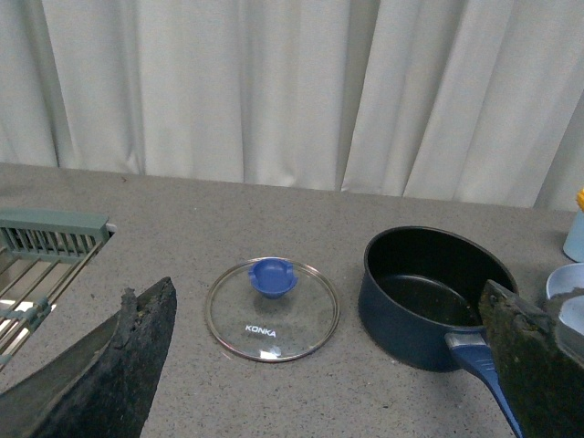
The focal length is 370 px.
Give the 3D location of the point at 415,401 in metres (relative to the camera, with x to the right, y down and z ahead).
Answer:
(0.127, 0.181, 0.370)

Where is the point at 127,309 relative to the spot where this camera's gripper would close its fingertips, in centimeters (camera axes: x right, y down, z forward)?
(-4.7, 0.0, -2.1)

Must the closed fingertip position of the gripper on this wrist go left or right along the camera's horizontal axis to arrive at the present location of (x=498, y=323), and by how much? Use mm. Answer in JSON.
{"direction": "right", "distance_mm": 41}

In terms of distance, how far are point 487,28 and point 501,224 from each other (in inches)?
13.10

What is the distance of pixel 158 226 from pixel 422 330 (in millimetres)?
435

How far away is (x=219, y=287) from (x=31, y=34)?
1.840 ft

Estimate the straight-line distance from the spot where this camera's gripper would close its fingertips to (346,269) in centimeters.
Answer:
44.1

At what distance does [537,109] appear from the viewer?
61.5 cm

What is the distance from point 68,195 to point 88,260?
172 mm

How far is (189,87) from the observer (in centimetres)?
63.6

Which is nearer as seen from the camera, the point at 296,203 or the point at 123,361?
the point at 123,361

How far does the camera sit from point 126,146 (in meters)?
0.721

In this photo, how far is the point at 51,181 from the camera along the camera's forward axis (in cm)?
70.2

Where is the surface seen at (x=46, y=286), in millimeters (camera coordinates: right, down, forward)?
(-373, 95, 550)

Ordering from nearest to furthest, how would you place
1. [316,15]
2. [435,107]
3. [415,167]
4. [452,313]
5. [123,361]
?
[123,361] < [452,313] < [316,15] < [435,107] < [415,167]

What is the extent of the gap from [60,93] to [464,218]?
790mm

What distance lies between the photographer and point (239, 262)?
0.535 meters

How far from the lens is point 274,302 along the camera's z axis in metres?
0.470

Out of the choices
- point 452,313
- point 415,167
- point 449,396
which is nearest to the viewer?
point 449,396

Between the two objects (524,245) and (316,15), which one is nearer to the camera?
(316,15)

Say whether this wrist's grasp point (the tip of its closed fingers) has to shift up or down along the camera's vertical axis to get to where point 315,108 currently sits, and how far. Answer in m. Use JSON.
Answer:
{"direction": "up", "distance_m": 0.223}

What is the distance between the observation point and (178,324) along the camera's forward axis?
1.423 feet

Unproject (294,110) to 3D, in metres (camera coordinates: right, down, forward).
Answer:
(0.005, -0.204, 0.652)

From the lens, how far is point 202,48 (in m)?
0.598

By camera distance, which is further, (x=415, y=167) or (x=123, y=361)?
(x=415, y=167)

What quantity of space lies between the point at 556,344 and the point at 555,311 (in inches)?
19.51

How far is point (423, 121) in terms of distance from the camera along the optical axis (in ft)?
2.134
